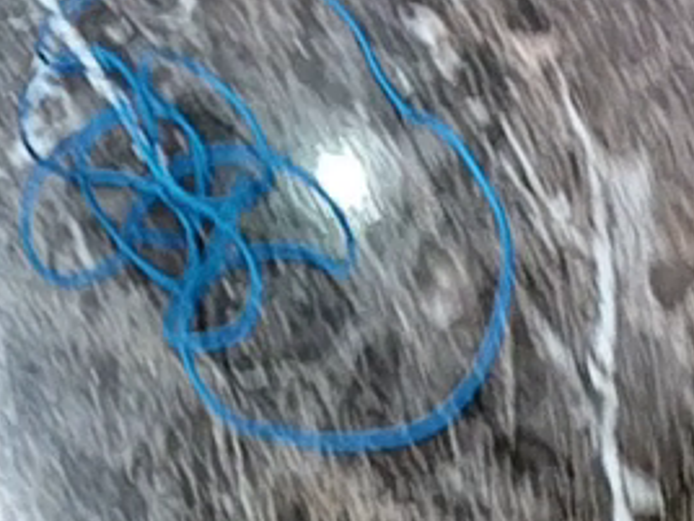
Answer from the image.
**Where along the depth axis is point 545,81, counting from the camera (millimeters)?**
270 mm.

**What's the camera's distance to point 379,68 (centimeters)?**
27.6 cm.

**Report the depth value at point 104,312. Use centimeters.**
25.3 cm.

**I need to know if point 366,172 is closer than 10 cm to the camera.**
No.

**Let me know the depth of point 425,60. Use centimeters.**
27.6 cm.

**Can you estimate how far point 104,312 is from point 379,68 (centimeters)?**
11.4 cm.

